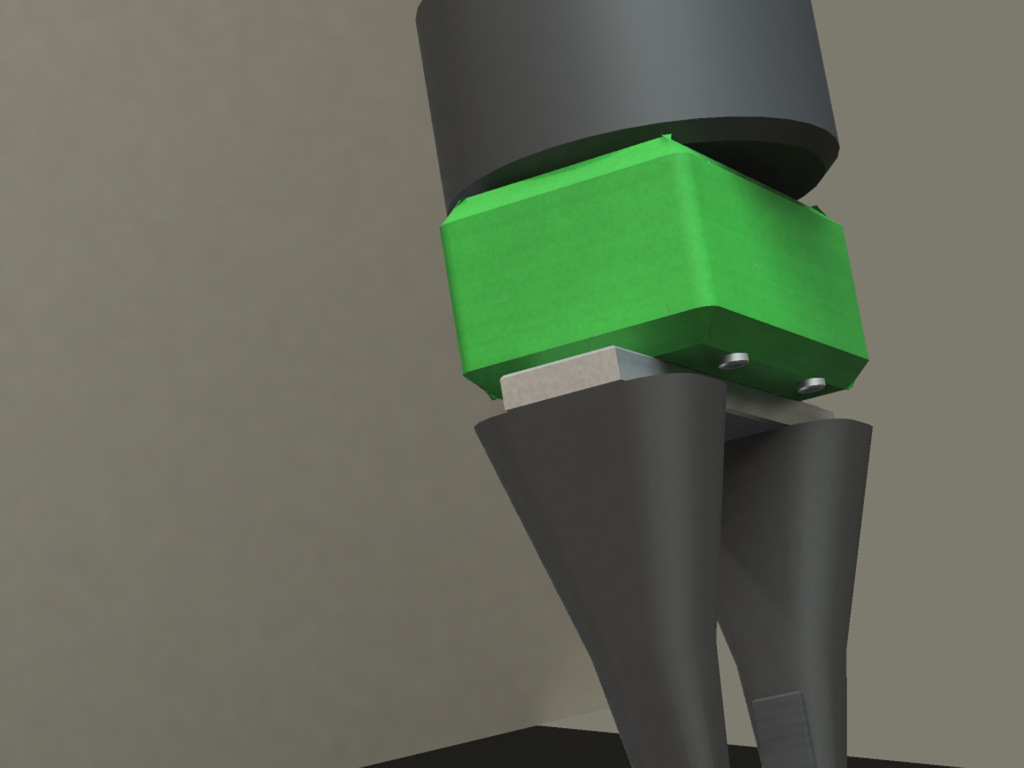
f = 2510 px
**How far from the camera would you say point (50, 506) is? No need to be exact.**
436 cm

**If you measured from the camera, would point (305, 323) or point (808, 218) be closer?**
point (808, 218)

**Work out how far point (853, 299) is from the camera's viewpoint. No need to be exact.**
45 cm

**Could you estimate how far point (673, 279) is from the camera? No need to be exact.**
39 cm

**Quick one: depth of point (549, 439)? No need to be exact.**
38 cm

